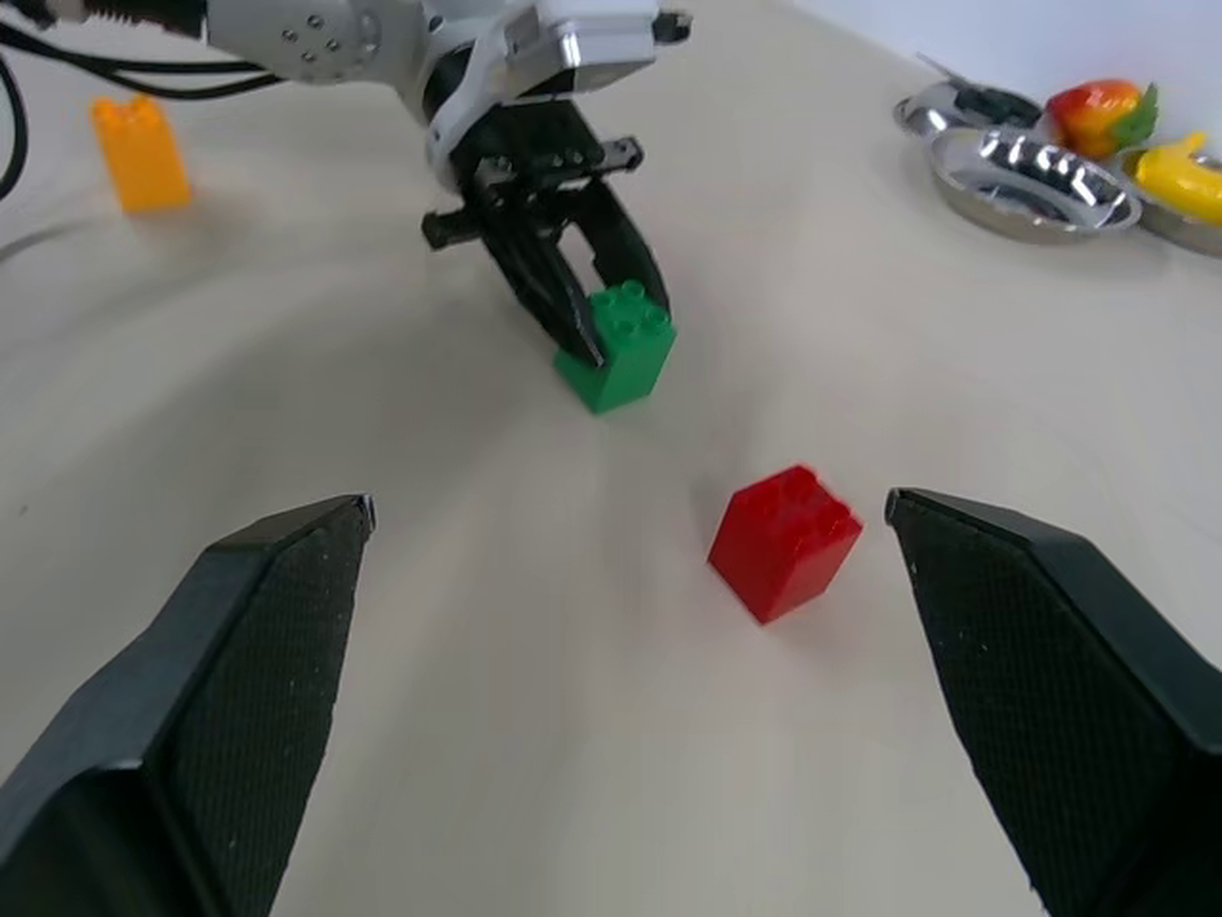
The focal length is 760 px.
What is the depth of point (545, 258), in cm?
28.5
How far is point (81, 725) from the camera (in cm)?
5.7
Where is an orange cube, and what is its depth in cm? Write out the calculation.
Location: (138, 149)
Edges: (106, 164), (176, 141)
Size in pixels = √((176 - 106)² + (164 - 141)²) = 74 px
Real size ≈ 3.1 cm
Distance from the camera = focal length · real size / size in pixels = 760 · 3.1 / 74 = 31.8 cm
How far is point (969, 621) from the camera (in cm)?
8.3
